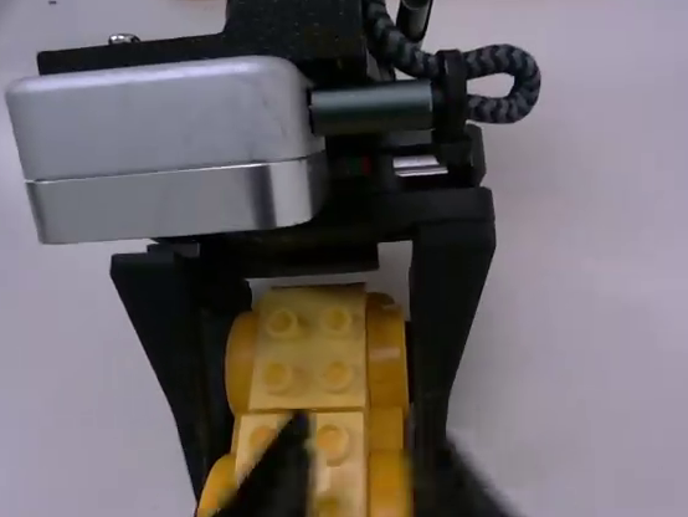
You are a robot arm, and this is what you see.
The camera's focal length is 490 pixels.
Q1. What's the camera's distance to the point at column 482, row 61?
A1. 8.3 centimetres

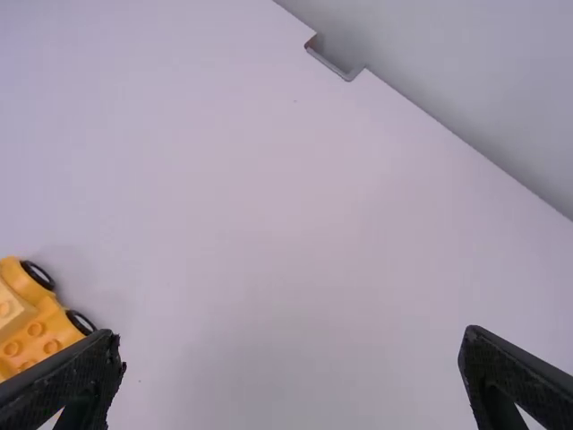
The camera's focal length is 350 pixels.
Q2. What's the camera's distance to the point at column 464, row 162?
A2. 35.6 centimetres

